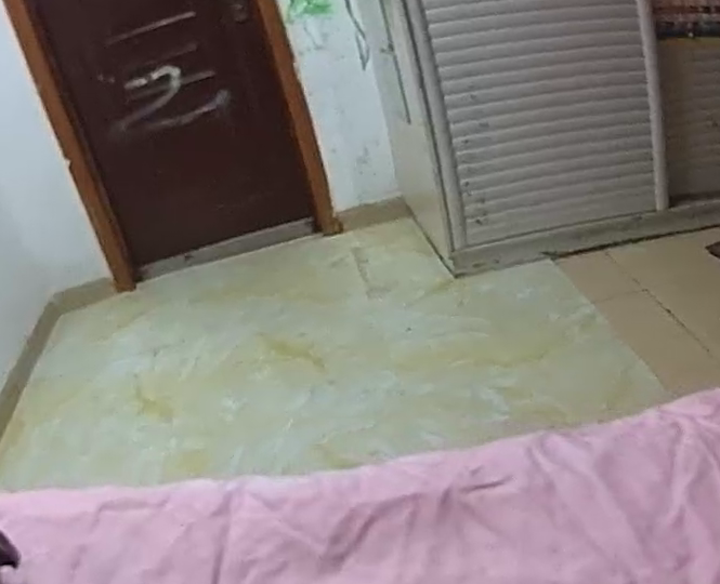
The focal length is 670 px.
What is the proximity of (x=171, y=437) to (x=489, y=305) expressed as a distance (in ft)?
3.124

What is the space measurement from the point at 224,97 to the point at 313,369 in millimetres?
1167

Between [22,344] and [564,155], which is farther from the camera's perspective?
[22,344]

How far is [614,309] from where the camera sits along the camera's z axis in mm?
1753

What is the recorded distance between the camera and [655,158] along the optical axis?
198.3cm

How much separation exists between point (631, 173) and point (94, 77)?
73.74 inches

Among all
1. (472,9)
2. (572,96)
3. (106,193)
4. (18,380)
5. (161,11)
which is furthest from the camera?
(106,193)

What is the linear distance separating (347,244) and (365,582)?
2.259 m

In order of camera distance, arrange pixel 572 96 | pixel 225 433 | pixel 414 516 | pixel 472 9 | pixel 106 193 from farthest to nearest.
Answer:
pixel 106 193 > pixel 572 96 > pixel 472 9 > pixel 225 433 > pixel 414 516

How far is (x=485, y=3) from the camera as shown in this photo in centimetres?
172.5

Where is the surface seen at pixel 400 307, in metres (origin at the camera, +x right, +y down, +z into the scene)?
(0.118, 0.045, 1.980)

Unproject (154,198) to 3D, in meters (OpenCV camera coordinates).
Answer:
(-0.777, -0.381, 2.482)

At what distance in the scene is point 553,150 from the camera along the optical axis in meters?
1.938

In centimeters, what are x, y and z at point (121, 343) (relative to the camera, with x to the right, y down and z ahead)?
(-80.5, 15.8, 216.2)

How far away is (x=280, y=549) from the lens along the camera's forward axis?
24.5 centimetres

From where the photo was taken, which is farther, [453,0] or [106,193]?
[106,193]

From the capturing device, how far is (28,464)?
1644 mm

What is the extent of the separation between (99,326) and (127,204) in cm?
49.3

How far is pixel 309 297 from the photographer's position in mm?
2150

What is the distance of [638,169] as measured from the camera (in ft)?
6.544

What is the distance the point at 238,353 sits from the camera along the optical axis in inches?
75.98

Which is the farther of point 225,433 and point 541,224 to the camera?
point 541,224

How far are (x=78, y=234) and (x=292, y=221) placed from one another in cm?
84.5
